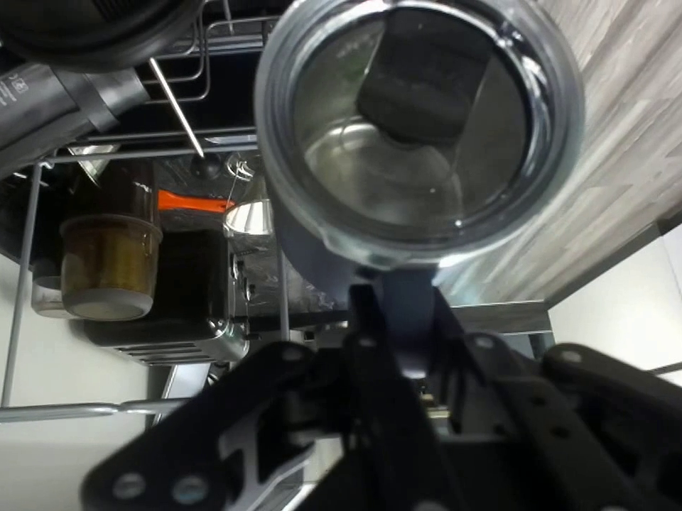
The spot at (39, 344) lies at roughly 0.74 m from the camera.
The spot at (246, 243) lies at roughly 0.99 m from the camera.
The spot at (459, 26) lies at roughly 0.15 m from the camera.
